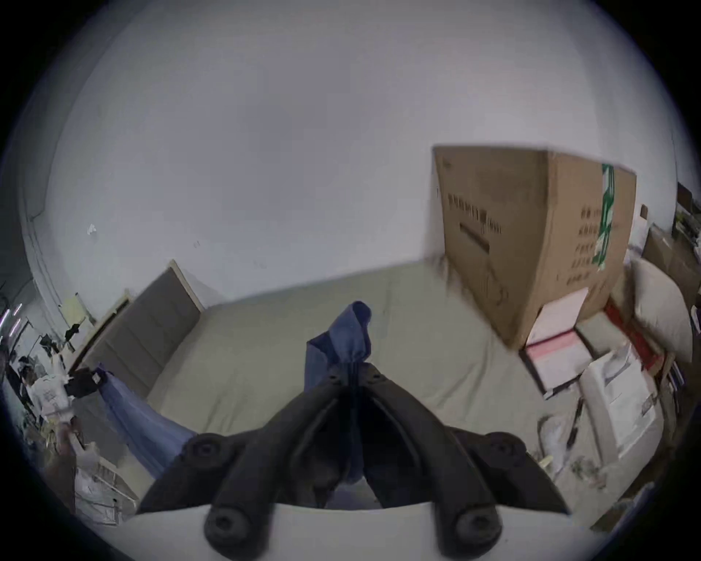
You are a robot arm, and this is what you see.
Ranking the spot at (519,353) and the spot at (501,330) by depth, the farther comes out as the spot at (501,330).
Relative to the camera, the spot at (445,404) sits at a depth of 40 cm.
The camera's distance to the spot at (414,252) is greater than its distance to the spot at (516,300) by 56 cm.
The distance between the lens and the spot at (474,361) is 46 cm.
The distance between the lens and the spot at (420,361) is 52 cm.
